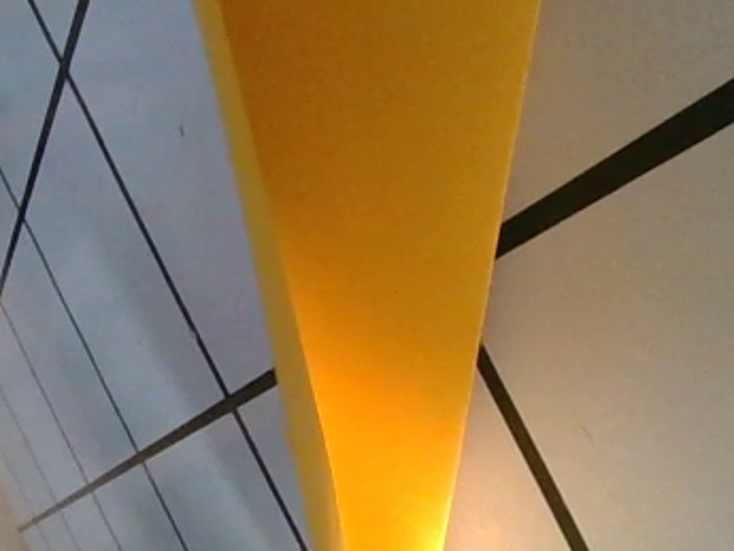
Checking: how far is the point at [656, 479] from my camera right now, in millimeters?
Approx. 113 millimeters.
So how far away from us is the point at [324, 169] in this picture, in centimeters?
Approx. 12.8 centimeters.
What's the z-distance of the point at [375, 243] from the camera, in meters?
Approx. 0.128 meters.
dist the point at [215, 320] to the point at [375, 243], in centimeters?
Approx. 8.7 centimeters.
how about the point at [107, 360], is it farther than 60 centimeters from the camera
Nope.
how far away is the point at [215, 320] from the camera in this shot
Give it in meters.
Approx. 0.205 meters.
